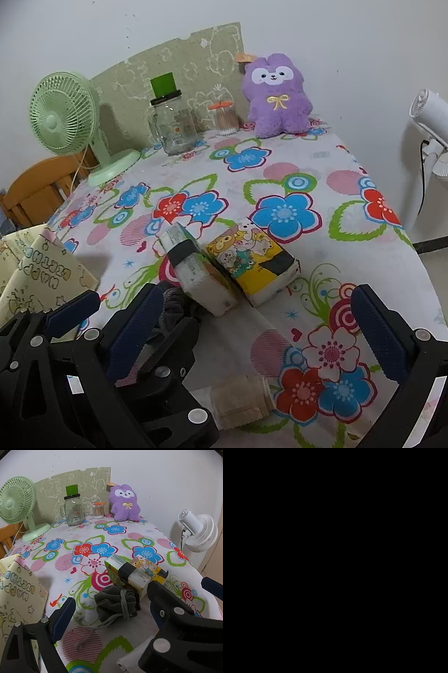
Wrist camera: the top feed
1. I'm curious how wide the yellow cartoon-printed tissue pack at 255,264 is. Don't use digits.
forty-six millimetres
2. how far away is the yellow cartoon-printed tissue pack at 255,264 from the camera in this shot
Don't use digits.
one hundred seventy-five millimetres
